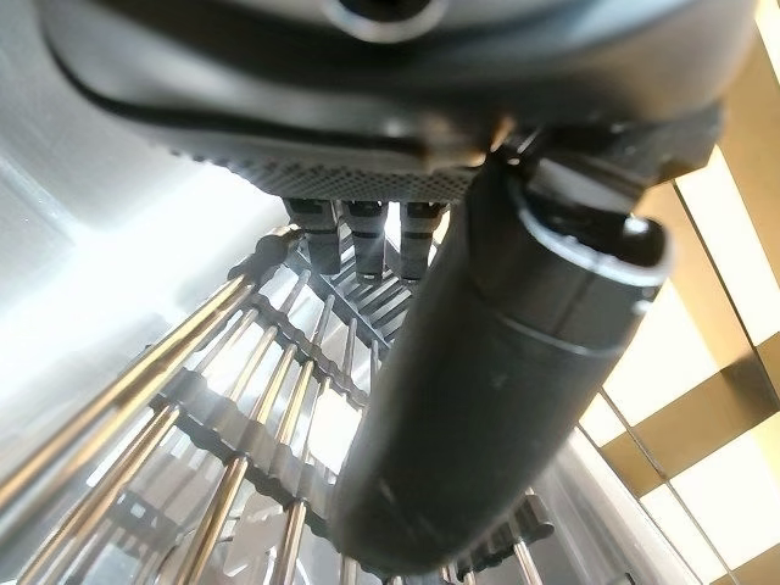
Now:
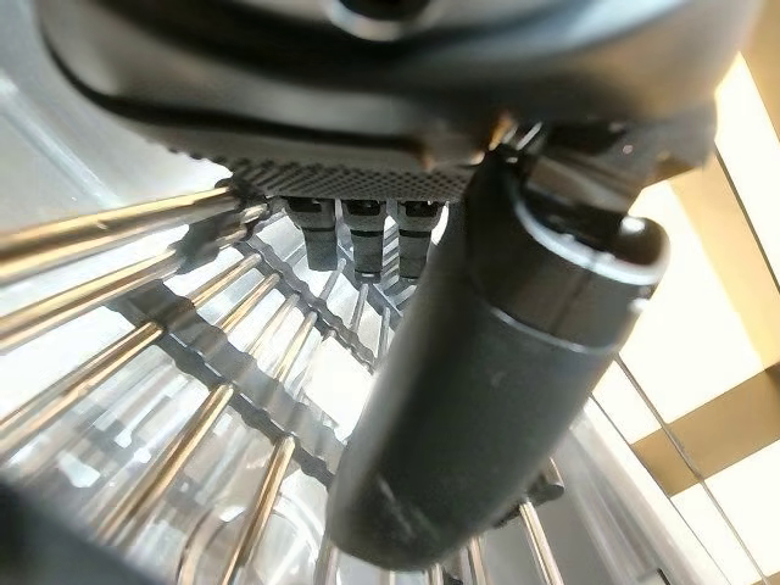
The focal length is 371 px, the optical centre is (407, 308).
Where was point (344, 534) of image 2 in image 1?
on the gripper
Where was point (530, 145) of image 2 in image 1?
on the gripper
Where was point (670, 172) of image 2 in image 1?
on the gripper
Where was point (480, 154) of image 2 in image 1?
on the gripper
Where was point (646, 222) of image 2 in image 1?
on the gripper
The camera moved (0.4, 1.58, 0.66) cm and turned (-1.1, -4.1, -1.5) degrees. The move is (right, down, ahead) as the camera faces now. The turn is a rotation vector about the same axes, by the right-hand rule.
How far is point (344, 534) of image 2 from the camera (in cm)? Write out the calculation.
Same point in image 1: it moves with the camera, so can't triangulate
Estimated depth: about 8.1 cm
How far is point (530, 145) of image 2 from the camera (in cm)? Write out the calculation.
Same point in image 1: it moves with the camera, so can't triangulate
Estimated depth: about 5.2 cm
